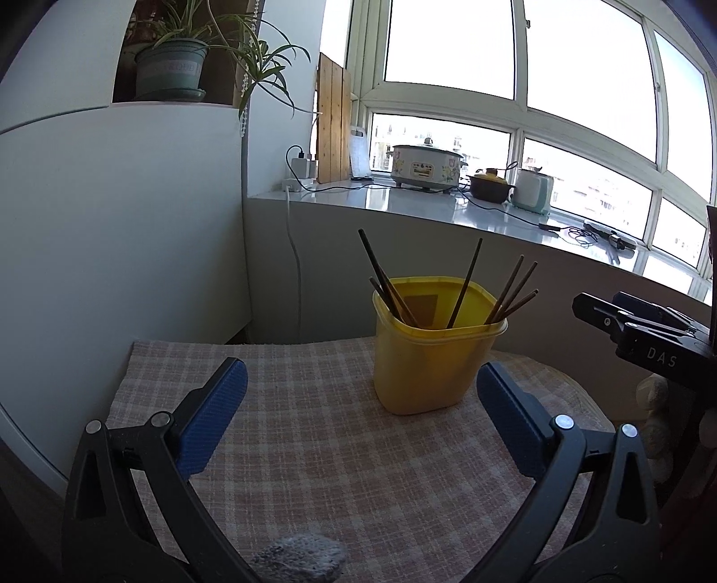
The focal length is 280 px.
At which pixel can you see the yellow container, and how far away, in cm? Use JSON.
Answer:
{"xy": [432, 354], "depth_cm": 24.6}

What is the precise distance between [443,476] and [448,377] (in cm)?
10.9

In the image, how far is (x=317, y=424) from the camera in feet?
0.928

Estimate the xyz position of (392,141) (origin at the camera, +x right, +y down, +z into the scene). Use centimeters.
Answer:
(13.9, -61.8, 108.1)

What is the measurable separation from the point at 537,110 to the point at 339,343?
3.856 feet

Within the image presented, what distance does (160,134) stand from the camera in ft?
0.947

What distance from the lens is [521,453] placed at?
0.211 feet

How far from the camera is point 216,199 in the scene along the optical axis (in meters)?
0.457

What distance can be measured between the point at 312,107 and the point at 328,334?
0.616 m

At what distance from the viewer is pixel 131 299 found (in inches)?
12.34

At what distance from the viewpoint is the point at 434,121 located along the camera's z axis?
0.988 meters

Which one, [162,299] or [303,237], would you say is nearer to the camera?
[162,299]

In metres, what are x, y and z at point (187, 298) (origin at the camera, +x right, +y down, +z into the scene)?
(-0.317, 0.025, 0.439)

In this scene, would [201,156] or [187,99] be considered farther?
[201,156]

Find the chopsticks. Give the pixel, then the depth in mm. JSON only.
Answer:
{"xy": [466, 282], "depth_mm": 329}

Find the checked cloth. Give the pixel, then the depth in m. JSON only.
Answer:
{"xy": [340, 453], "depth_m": 0.251}

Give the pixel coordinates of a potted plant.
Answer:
(172,67)

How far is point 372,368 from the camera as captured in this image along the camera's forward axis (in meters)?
0.375

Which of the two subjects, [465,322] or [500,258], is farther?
[500,258]

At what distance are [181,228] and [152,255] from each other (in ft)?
0.244

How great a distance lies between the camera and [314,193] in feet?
1.935
